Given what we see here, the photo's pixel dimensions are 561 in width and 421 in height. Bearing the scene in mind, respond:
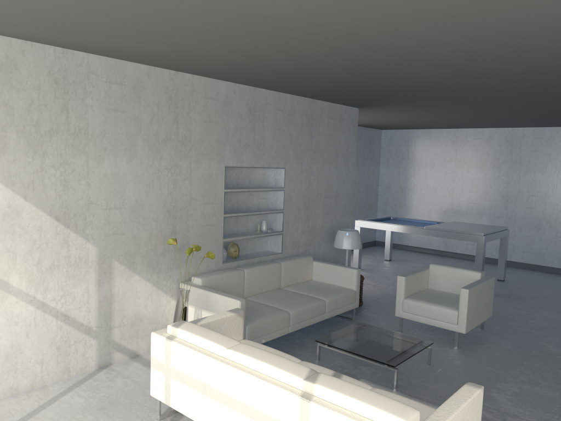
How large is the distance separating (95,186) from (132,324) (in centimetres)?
125

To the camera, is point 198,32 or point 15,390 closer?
point 198,32

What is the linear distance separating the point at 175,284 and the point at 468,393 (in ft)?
9.21

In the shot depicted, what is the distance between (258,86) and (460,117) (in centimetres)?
372

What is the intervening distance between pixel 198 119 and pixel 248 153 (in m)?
0.74

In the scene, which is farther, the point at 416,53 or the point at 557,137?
the point at 557,137

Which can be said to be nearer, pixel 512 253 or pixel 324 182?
pixel 324 182

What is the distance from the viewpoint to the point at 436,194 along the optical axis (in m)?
9.64

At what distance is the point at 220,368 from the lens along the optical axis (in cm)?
276

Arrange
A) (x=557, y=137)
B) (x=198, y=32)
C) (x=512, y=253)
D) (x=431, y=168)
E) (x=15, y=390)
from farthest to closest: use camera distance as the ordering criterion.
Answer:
(x=431, y=168), (x=512, y=253), (x=557, y=137), (x=15, y=390), (x=198, y=32)

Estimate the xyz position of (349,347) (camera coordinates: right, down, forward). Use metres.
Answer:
(0.58, 1.17, 4.13)

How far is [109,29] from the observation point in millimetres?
2967

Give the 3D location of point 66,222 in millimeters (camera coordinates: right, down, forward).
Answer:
(-1618, 93, 3666)

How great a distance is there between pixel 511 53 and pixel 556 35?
463 millimetres

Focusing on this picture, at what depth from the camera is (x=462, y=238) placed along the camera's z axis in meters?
6.95

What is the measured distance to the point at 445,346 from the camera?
187 inches

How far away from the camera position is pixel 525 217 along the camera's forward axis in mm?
8603

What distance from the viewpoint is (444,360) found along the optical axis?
4414 mm

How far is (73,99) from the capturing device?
3.62 meters

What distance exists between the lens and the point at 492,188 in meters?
8.94

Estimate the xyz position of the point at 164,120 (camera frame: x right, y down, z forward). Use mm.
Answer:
(-1016, -786, 4240)

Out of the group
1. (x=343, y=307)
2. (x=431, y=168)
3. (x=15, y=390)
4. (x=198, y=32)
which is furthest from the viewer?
(x=431, y=168)

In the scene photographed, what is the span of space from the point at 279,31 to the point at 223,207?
2325 millimetres
